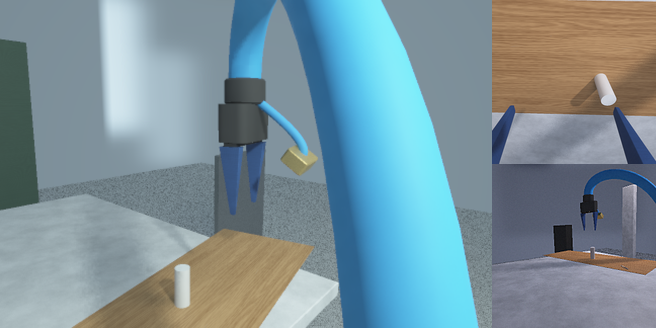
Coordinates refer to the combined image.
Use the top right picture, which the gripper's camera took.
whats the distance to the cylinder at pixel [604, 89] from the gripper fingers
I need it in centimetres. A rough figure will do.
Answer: Something like 14 centimetres.
